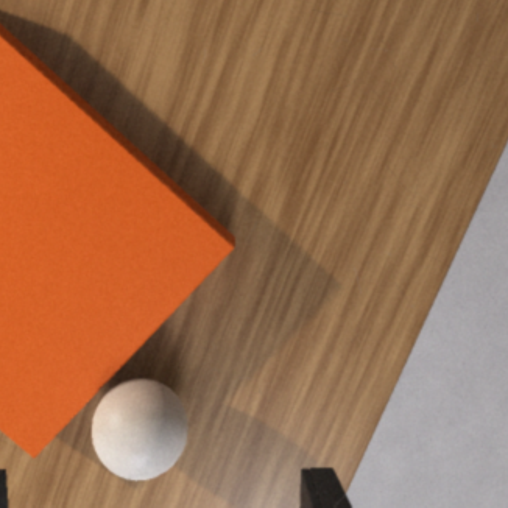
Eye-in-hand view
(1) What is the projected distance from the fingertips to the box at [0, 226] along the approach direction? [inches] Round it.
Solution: 5 inches
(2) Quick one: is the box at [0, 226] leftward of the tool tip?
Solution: yep
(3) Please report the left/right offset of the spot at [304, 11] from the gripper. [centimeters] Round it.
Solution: right by 6 centimeters
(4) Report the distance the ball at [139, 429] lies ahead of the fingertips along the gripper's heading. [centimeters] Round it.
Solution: 11 centimeters
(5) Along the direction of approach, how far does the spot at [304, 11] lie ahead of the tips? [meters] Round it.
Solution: 0.15 meters
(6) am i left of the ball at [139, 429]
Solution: nope
